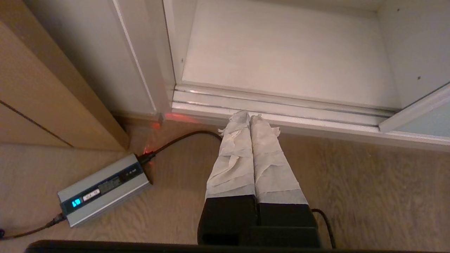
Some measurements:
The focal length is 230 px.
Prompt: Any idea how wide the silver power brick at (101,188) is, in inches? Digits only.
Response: 3.9

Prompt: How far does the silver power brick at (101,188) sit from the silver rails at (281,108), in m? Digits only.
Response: 0.571

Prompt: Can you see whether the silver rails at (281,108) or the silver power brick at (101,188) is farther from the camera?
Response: silver rails

